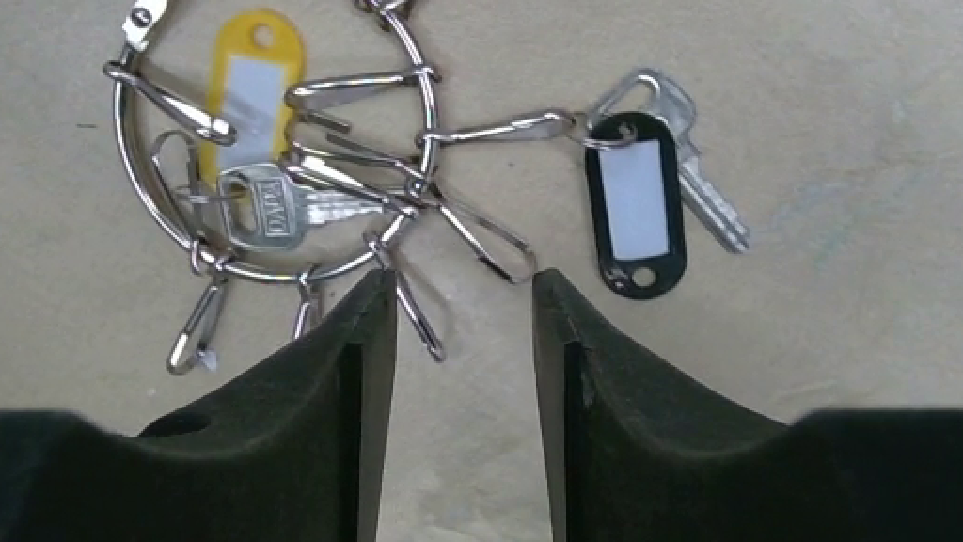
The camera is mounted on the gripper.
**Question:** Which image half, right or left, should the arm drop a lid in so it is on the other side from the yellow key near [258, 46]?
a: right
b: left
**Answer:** a

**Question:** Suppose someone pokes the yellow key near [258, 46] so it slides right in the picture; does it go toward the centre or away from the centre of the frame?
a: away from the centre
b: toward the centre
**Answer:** b

